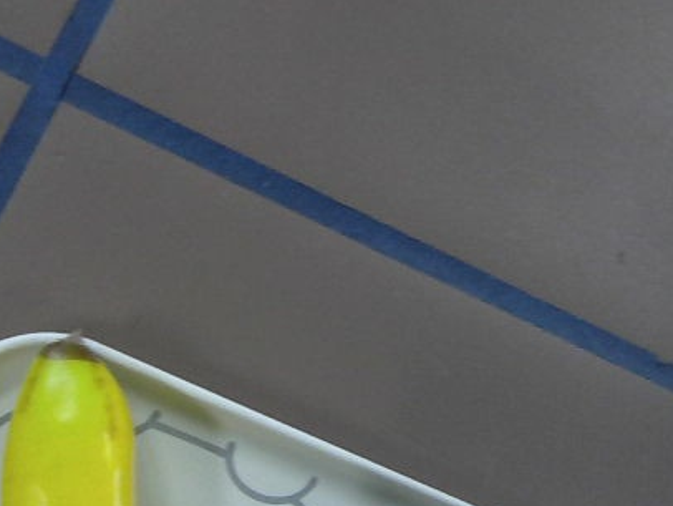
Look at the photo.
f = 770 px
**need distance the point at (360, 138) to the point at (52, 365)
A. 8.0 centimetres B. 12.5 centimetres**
B

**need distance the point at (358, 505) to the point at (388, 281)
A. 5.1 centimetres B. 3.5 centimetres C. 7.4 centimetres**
C

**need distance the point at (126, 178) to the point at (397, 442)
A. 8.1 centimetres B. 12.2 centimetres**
B

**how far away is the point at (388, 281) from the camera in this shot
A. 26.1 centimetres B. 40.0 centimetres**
A

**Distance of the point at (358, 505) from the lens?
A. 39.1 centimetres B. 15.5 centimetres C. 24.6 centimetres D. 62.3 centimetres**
C

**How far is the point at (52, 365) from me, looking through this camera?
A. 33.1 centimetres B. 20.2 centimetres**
B

